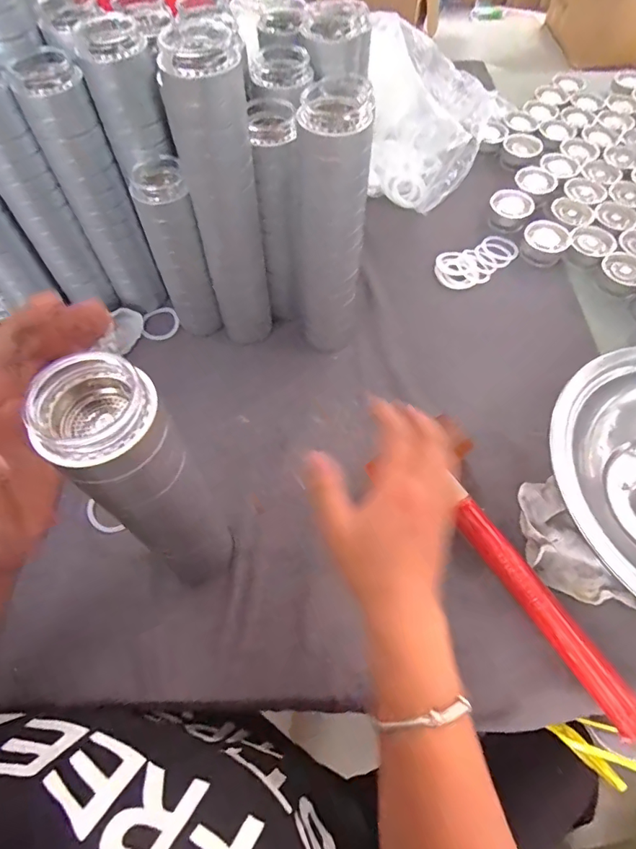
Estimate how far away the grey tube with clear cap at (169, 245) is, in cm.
54.6
